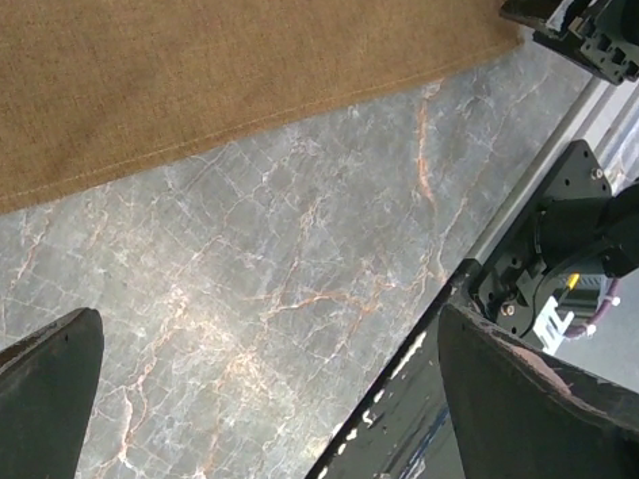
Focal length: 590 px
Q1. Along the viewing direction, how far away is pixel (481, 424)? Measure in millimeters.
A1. about 120 mm

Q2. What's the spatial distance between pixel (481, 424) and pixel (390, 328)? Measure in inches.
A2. about 12.2 in

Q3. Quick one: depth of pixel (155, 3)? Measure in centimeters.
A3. about 33.2 cm

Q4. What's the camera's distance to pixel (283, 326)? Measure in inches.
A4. about 14.8 in

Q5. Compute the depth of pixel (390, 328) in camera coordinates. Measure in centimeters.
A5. about 42.7 cm

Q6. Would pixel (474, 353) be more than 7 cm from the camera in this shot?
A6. yes

